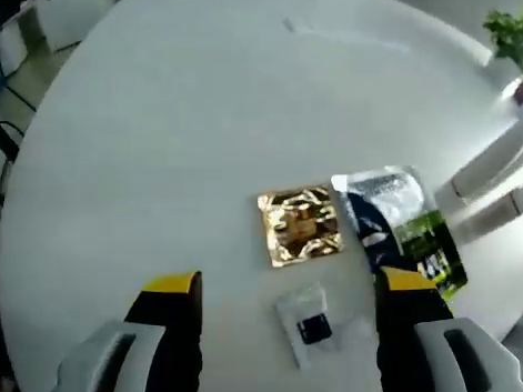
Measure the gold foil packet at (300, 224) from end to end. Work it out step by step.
Actual size ≈ 5.9 cm
Edge pixels: (292, 190), (308, 259)
Size in the image = √((308 - 292)² + (259 - 190)²) = 71 px
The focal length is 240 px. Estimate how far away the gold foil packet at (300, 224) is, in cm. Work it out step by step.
Distance = focal length · actual size / size in the image = 240 · 5.9 / 71 = 19.9 cm
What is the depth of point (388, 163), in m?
0.237
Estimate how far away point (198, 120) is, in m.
0.229
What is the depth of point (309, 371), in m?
0.127
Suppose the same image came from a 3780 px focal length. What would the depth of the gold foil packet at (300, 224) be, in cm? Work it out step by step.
Distance = focal length · actual size / size in the image = 3780 · 5.9 / 71 = 314.1 cm
